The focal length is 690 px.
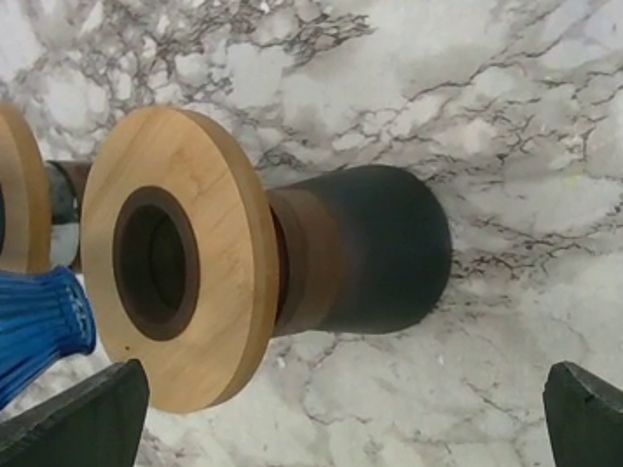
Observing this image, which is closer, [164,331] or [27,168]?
[164,331]

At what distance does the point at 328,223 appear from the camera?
0.977ft

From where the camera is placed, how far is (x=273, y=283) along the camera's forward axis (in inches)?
9.38

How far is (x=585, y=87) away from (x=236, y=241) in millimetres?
167

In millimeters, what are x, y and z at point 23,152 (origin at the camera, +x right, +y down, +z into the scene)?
(-145, -40, 361)

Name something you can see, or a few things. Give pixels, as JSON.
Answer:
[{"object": "wooden ring stand", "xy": [182, 258]}]

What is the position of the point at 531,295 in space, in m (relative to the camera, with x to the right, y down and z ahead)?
(0.103, 0.029, 0.313)

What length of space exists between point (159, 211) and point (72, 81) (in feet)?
1.281

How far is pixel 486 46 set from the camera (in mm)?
326

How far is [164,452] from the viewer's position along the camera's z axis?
55.1 centimetres

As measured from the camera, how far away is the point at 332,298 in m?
0.300

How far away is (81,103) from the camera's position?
24.12 inches

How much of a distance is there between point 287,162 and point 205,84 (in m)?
0.100

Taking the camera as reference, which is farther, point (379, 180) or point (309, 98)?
point (309, 98)

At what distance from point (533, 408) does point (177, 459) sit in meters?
0.323

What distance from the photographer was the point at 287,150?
1.407 feet

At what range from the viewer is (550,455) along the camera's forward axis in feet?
1.011
